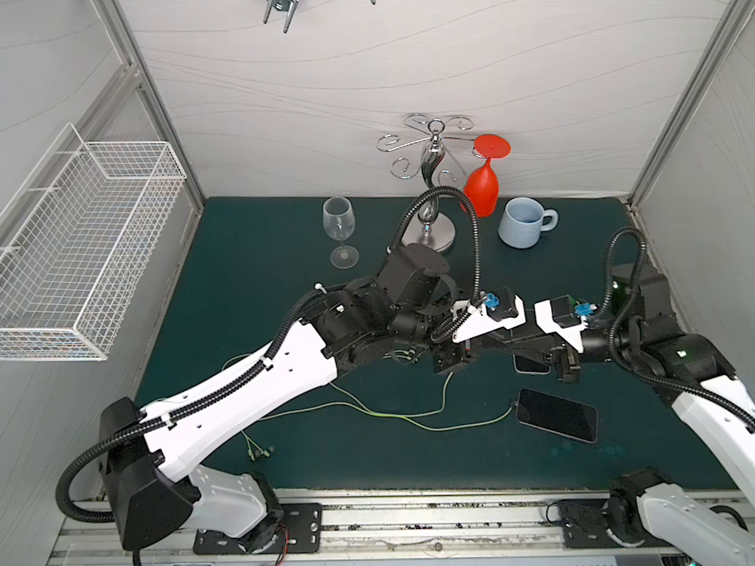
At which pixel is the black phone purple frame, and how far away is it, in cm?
(538, 408), 87.5 cm
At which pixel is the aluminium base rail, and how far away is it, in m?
(360, 529), 0.764 m
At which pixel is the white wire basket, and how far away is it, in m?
(59, 272), 0.697 m
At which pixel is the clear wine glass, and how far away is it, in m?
(338, 213), 0.990 m
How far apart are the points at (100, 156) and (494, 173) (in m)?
0.742
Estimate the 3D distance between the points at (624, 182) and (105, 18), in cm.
124.9
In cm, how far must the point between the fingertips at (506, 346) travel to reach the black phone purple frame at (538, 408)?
30.7
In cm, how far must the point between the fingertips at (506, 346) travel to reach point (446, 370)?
11.0
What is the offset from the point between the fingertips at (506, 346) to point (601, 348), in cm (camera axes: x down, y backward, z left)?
-0.5, 3.9, -11.6
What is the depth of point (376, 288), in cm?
53.4
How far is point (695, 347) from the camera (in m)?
0.537
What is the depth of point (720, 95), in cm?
97.0
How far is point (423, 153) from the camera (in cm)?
96.7
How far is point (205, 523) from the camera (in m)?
0.551
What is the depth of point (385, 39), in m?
0.926
